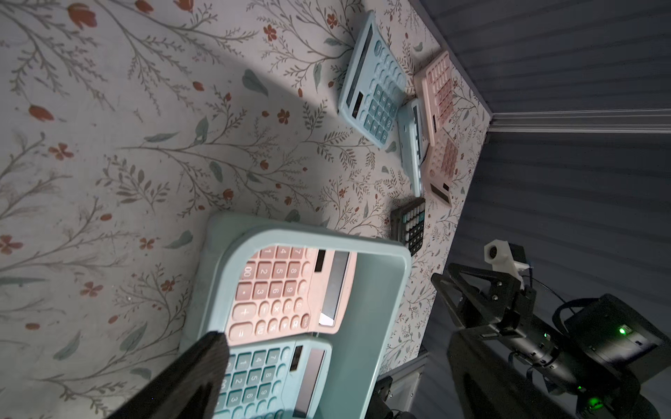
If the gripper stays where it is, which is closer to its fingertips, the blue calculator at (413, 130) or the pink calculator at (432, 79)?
The blue calculator
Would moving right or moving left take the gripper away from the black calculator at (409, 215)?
Left
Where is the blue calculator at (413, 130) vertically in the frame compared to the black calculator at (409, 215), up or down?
Up
